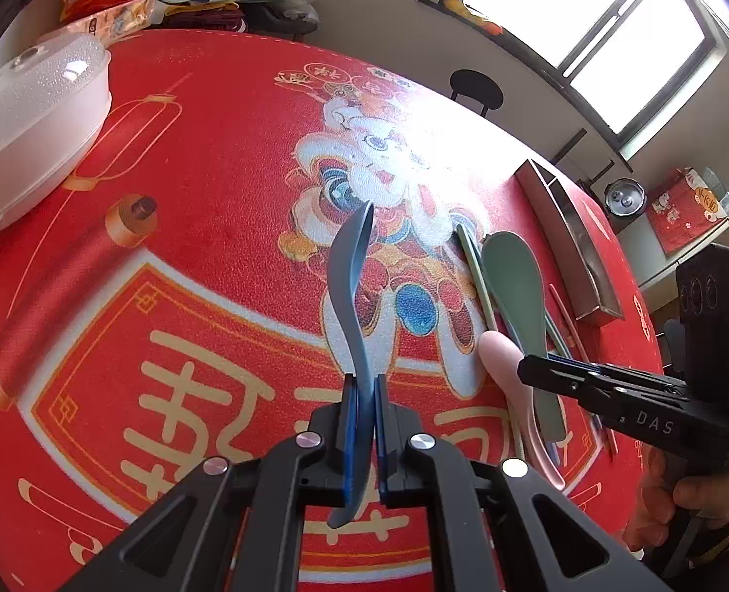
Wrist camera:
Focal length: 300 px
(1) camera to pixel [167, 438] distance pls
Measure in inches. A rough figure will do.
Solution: ~4 in
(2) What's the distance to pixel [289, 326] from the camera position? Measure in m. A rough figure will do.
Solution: ~0.17 m
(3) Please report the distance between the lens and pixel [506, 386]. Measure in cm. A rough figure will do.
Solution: ~19 cm
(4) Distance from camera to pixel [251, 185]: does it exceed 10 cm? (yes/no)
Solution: yes
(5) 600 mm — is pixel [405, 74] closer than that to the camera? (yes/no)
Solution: no
